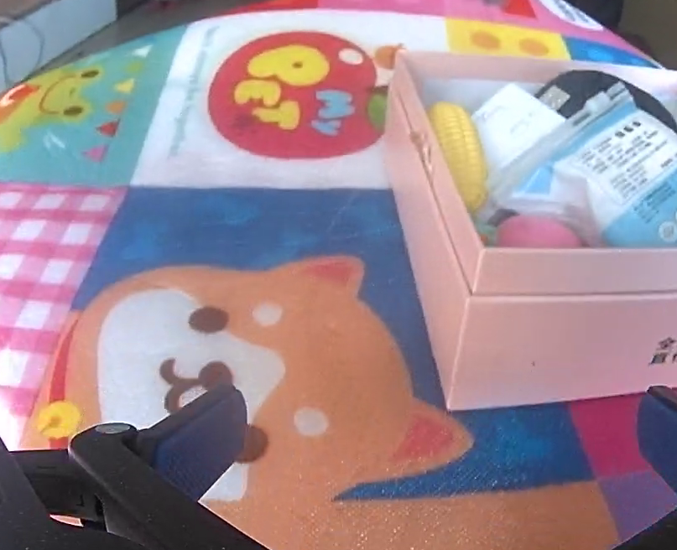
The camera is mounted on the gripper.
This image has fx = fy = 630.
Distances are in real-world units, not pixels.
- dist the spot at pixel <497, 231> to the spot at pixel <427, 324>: 0.05m
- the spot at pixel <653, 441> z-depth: 0.12m
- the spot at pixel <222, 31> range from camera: 0.44m
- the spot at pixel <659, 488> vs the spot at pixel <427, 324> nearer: the spot at pixel <659, 488>
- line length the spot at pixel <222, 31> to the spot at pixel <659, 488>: 0.41m
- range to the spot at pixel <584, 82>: 0.30m
